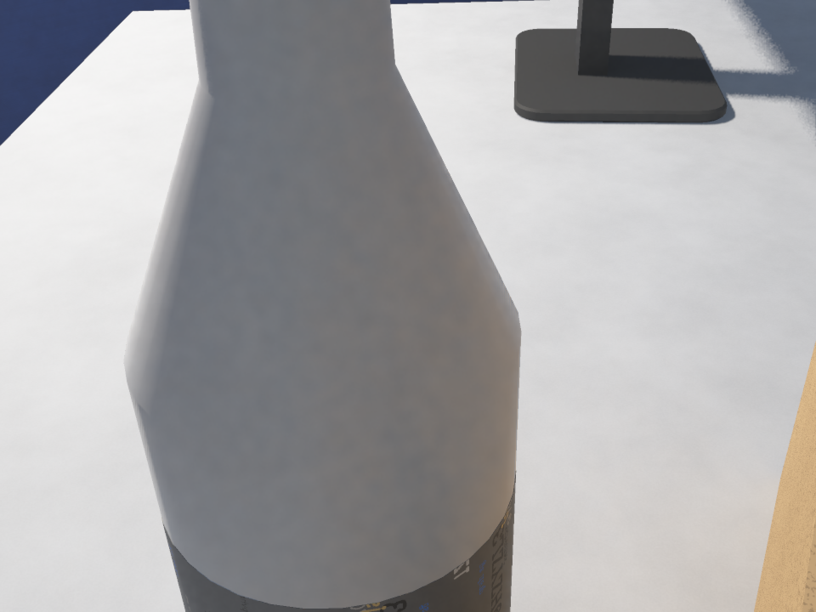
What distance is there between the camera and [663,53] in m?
0.838

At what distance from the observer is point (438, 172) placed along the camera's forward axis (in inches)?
6.10

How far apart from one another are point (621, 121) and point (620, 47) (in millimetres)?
159

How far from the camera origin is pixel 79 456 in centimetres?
42.5

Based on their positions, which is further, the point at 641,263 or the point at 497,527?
the point at 641,263

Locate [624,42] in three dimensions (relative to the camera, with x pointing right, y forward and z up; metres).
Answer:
(0.204, 0.866, 0.248)

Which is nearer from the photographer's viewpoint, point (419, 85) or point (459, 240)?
point (459, 240)

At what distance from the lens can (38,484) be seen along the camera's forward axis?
411 mm

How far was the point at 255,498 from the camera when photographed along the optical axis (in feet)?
0.502

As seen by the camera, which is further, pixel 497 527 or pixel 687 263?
pixel 687 263

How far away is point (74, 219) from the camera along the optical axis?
624 millimetres

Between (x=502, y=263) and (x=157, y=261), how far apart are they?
1.356 feet

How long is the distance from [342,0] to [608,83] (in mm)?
685

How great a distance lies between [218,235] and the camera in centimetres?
14.4

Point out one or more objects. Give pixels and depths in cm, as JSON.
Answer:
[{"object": "monitor", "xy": [619, 84], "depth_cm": 77.5}]

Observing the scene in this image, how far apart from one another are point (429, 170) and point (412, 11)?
35.91 inches

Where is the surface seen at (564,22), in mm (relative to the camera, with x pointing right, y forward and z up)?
(164, 959, 296)

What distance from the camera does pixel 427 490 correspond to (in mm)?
158
